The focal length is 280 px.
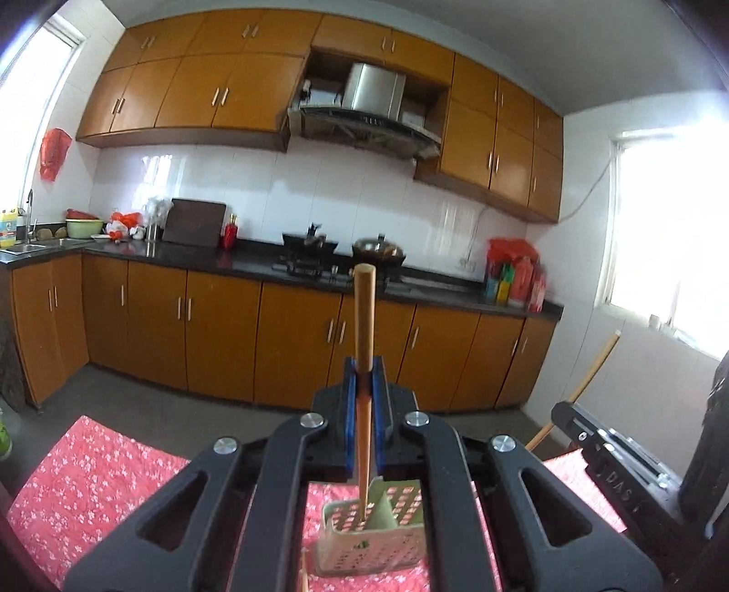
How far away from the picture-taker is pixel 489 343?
5.126 feet

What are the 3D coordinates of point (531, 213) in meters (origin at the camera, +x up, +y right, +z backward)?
(0.629, 1.263, -1.764)

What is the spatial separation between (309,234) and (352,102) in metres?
0.832

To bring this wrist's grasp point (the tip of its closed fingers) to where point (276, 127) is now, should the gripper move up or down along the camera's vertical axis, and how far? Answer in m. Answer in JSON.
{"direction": "up", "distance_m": 0.932}

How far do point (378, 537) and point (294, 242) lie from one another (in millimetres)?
1377

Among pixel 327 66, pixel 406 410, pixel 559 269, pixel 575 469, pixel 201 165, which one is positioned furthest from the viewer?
pixel 559 269

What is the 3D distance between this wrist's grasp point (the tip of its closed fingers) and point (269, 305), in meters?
1.204

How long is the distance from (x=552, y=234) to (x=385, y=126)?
152.5 centimetres

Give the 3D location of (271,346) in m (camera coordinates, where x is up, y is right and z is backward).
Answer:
(-0.240, -0.448, -1.305)

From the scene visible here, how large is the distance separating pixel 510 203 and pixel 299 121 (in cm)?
148.4

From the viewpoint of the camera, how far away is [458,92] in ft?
4.500

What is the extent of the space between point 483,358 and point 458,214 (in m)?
1.060

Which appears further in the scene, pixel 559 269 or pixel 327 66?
pixel 559 269

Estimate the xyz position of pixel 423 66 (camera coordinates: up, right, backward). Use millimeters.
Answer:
(1457, 375, -1293)

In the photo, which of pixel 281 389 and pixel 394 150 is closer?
pixel 281 389

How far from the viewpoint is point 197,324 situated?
119.5 centimetres

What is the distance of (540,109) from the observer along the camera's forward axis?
1498 millimetres

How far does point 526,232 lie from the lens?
6.865ft

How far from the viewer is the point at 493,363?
1609 millimetres

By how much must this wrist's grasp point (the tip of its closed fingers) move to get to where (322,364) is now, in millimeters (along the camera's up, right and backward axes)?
(-307, -208, -1252)

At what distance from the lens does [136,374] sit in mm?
1174

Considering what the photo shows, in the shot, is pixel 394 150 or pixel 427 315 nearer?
pixel 427 315

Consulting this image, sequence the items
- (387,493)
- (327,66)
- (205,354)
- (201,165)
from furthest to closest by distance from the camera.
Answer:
(201,165), (327,66), (205,354), (387,493)

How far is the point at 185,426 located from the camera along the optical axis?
42.13 inches

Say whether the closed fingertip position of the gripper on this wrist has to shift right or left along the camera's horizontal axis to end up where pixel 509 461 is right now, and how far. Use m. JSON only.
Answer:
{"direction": "right", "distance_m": 0.039}

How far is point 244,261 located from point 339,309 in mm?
573

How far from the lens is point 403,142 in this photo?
145.3 centimetres
